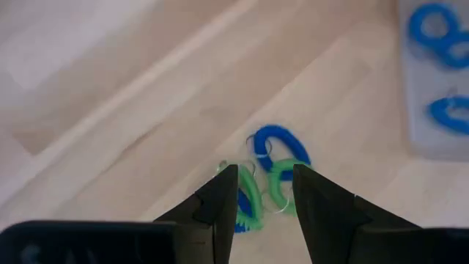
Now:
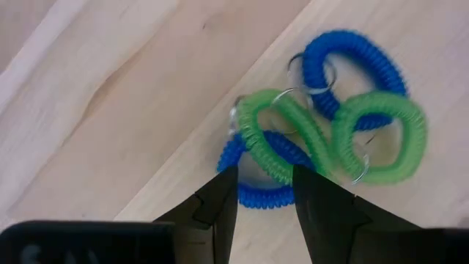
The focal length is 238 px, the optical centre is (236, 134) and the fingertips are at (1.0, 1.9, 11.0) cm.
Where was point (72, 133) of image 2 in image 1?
[109, 168]
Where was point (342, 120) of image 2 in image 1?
[274, 172]
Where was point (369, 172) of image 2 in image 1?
[289, 206]
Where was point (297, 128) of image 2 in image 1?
[246, 186]
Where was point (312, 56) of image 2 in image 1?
[259, 136]
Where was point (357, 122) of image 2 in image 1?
[282, 174]
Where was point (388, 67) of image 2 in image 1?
[300, 147]
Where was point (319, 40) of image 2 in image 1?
[263, 129]
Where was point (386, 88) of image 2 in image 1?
[299, 158]
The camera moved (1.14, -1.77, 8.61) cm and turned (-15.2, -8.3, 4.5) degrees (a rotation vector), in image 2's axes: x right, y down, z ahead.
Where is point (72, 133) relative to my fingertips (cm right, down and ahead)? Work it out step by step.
Match in image 1: (109, 168)
Lens distortion: small
Without the rotation = (109, 168) rotated by (15.2, 8.3, -4.5) degrees = (152, 112)
Shift in x = 152 - 72 = 80 px
Pixels from centre = 152 - 236 = -84 px
Depth = (focal length * move right - pixels from centre * move ahead) / shift = (238 * 1.14 - (-84) * 8.61) / 80 = (271.32 - (-723.24)) / 80 = 994.56 / 80 = 12.4 cm
Right of the camera = (x - centre x) * depth / focal length = (72 - 236) * 12.4 / 238 = -8.5 cm
Down from the camera = (y - centre y) * depth / focal length = (133 - 134) * 12.4 / 238 = -0.1 cm
From the fingertips = (right, down, depth) - fingertips = (-8.5, -0.1, 12.4) - (1.0, 1.9, 11.0) = (-9.5, -2.0, 1.4) cm
Between the fingers? no
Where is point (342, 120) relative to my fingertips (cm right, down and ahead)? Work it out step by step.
Match in image 1: (274, 172)
Lens distortion: small
Without the rotation = (274, 172) rotated by (15.2, 8.3, -4.5) degrees = (311, 104)
Shift in x = 311 - 342 = -31 px
Pixels from centre = 311 - 236 = 75 px
Depth = (focal length * move right - pixels from centre * move ahead) / shift = (238 * 1.14 - 75 * 8.61) / (-31) = (271.32 - 645.75) / (-31) = -374.43 / (-31) = 12.1 cm
Right of the camera = (x - centre x) * depth / focal length = (342 - 236) * 12.1 / 238 = 5.4 cm
Down from the camera = (y - centre y) * depth / focal length = (120 - 134) * 12.1 / 238 = -0.7 cm
From the fingertips = (right, down, depth) - fingertips = (5.4, -0.7, 12.1) - (1.0, 1.9, 11.0) = (4.4, -2.6, 1.1) cm
Between the fingers? no
